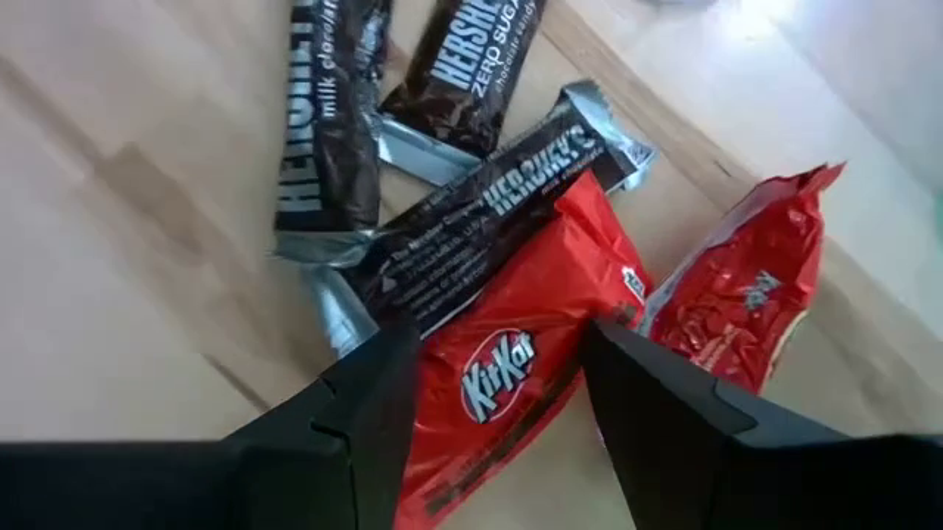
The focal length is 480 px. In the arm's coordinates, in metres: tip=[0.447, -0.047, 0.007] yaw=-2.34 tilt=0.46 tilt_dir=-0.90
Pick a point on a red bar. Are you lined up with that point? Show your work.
Red bar: pixel (507, 373)
Where the gripper would land: (517, 343)
Offset right in the image ~ -0.003 m
Offset up in the image ~ -0.006 m
Image right, in the arm's axes = (cos(yaw), sin(yaw)) = (cos(-2.34), sin(-2.34)) = (-0.696, -0.718)
Image up, in the arm's axes = (-sin(yaw), cos(yaw)) = (0.718, -0.696)
Move = offset right * image right + offset up * image up = -0.003 * (-0.696, -0.718) + (-0.006) * (0.718, -0.696) = (-0.002, 0.006) m
Target = tip + move = (0.447, -0.047) + (-0.002, 0.006) = (0.445, -0.041) m
Distance to move = sqrt((-0.002)**2 + 0.006**2) = 0.006 m
Lined up (within 0.02 m)? 0.006 < 0.02, so yes
